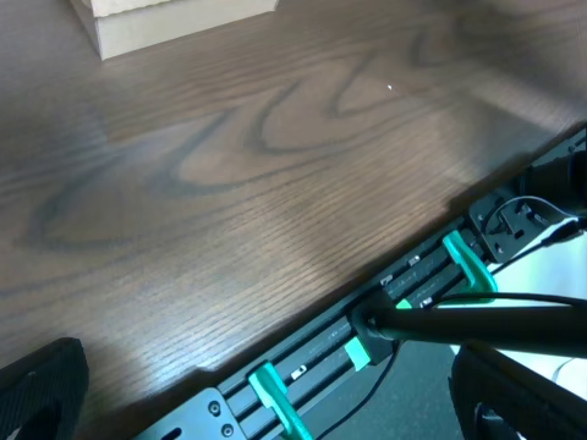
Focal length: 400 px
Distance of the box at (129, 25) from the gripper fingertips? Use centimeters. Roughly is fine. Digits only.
33
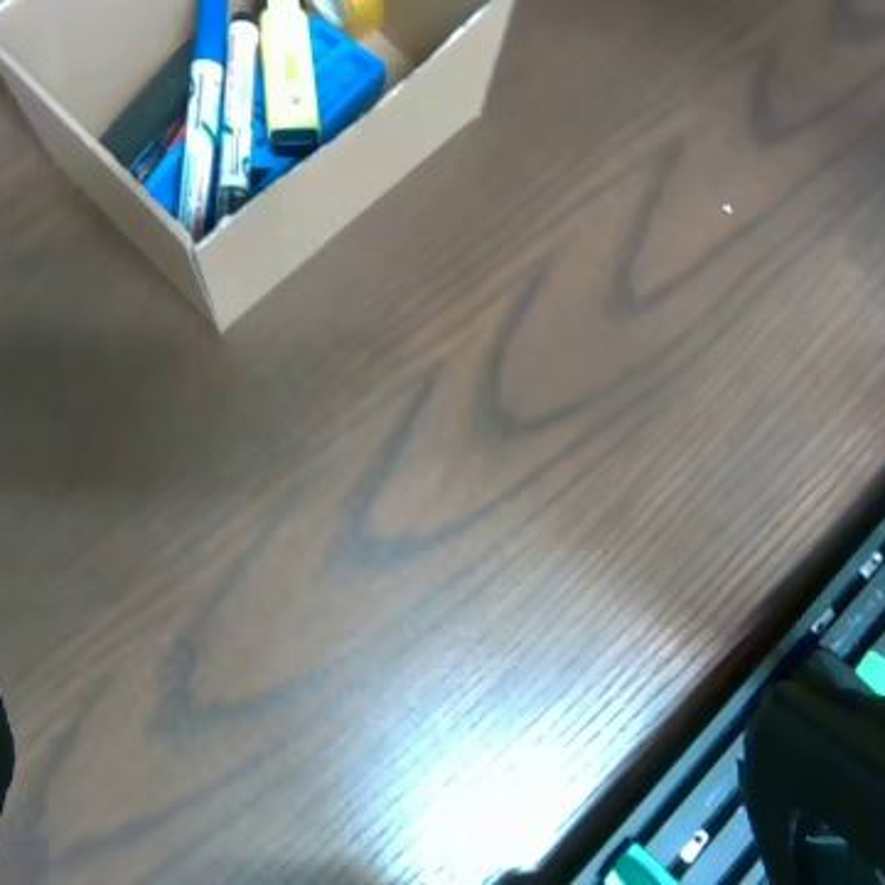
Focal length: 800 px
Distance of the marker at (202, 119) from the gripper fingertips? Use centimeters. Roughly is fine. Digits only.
36
